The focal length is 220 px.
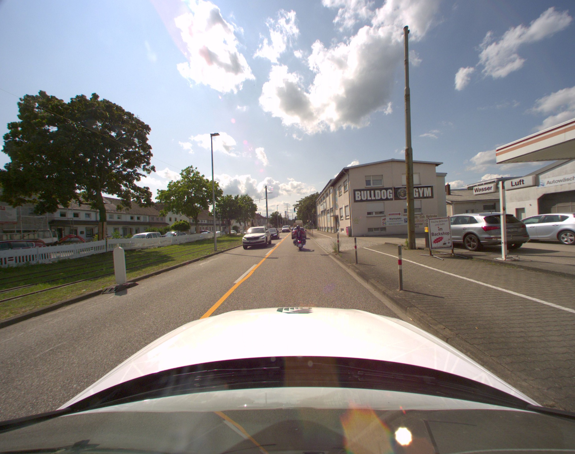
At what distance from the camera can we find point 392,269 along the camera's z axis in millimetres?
6649

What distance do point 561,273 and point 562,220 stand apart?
26.6 feet

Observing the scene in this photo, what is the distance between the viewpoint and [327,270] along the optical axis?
7507 mm

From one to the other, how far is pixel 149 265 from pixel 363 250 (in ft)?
35.9

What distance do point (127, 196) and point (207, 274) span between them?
18697mm

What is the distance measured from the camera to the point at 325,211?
4419cm

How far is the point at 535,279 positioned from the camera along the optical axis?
4738 millimetres

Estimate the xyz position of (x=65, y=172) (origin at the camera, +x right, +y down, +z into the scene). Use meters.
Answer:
(-14.79, -3.43, 14.09)

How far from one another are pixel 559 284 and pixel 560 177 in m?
23.1

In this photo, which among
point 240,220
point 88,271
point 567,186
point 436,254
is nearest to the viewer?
point 436,254

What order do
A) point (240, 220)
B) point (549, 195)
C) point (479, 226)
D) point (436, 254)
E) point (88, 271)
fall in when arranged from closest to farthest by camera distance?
point (436, 254) → point (479, 226) → point (88, 271) → point (549, 195) → point (240, 220)

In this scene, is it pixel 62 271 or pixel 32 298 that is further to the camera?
pixel 62 271

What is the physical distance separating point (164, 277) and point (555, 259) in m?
12.9

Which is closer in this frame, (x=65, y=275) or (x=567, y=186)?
(x=65, y=275)

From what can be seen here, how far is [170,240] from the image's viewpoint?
2492cm

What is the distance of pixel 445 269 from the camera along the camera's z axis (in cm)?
627

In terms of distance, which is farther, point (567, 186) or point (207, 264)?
point (567, 186)

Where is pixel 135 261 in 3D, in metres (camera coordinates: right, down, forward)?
(-9.11, 2.08, 12.55)

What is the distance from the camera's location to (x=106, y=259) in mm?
14589

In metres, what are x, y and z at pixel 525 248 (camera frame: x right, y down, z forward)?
(9.77, 0.95, 8.98)

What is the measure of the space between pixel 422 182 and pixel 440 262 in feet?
63.5

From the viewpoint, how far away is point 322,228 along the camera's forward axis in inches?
1995

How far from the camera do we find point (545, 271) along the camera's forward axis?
5.27m
